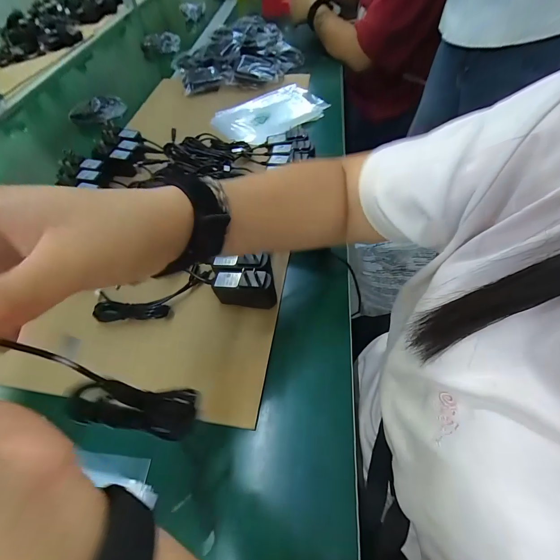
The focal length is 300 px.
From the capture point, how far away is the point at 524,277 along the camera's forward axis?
0.161 meters

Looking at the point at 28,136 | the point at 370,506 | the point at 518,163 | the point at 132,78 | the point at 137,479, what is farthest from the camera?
the point at 132,78

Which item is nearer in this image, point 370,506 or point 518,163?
point 518,163

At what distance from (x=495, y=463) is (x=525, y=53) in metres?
0.554

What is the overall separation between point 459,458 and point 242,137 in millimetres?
654

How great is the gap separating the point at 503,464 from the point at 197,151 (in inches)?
21.03

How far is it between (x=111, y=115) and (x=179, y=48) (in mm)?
438

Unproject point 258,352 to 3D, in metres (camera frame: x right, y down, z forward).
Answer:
(-0.025, 0.082, 0.337)

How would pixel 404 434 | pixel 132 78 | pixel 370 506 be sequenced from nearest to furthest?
pixel 404 434 → pixel 370 506 → pixel 132 78

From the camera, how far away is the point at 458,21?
17.74 inches

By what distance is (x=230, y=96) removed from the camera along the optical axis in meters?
0.751

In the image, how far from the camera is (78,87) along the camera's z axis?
3.965 feet

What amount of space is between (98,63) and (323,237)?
1464 mm

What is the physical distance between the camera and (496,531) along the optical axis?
143 millimetres

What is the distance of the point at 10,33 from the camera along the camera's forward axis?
104.6 cm

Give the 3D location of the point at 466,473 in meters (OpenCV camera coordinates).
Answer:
(0.105, 0.109, 0.169)

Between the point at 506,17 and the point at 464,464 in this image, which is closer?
the point at 464,464

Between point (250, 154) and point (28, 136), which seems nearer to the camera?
point (250, 154)

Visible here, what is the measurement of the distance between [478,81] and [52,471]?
2.253 feet

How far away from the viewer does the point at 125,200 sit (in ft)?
0.484

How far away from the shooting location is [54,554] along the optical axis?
9.1 centimetres

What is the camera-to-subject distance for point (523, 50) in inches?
16.85

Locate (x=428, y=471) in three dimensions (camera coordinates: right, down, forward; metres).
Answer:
(0.101, 0.130, 0.202)
